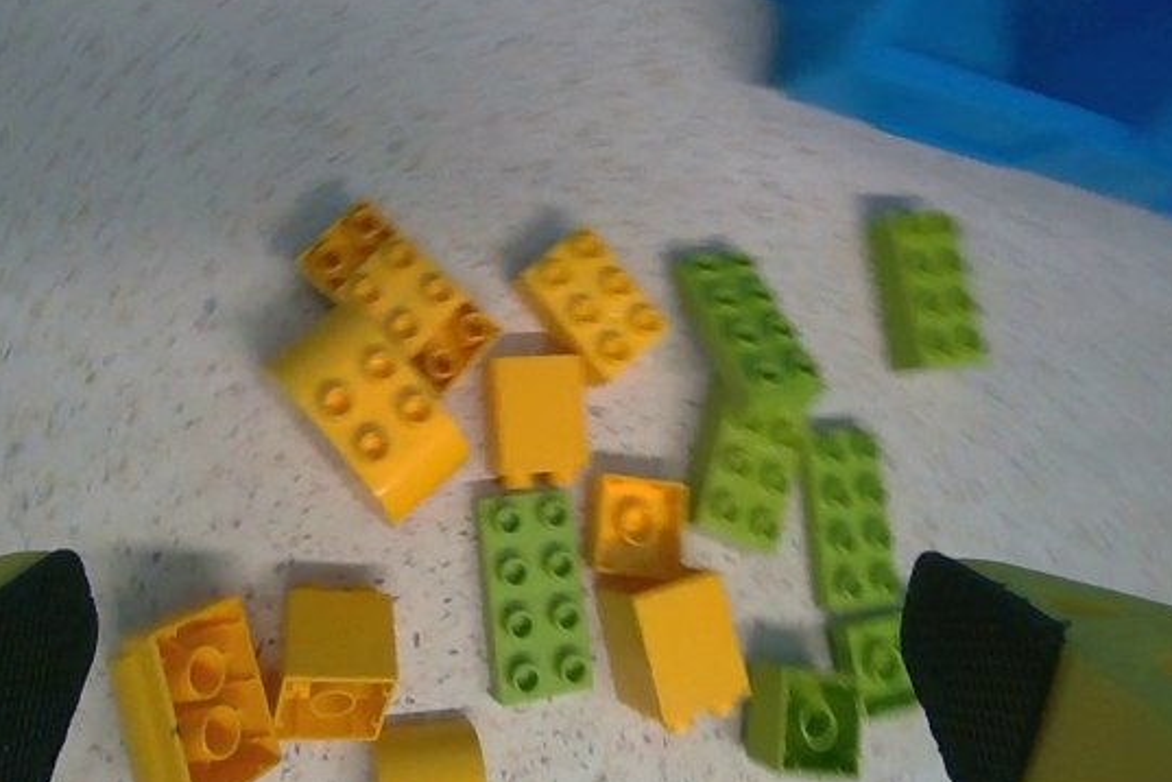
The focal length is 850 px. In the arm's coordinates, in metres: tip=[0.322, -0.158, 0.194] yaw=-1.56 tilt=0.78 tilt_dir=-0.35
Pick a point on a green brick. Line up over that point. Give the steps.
Green brick: pixel (527, 529)
Where the gripper would land: (304, 531)
Error right in the picture ≈ 0.070 m
Error up in the picture ≈ 0.001 m
Picture right, in the arm's axes = (cos(yaw), sin(yaw)) = (cos(-1.56), sin(-1.56)) = (0.011, -1.000)
Picture up, in the arm's axes = (-sin(yaw), cos(yaw)) = (1.000, 0.011)
Move = error right · picture right + error up · picture up = 0.070 · (0.011, -1.000) + 0.001 · (1.000, 0.011) = (0.002, -0.070) m
Goal = tip + move = (0.322, -0.158) + (0.002, -0.070) = (0.324, -0.228) m
Distance to move = √(0.002² + (-0.070)²) = 0.070 m
Already lined up (within 0.02 m)? 0.070 ≥ 0.02, so no
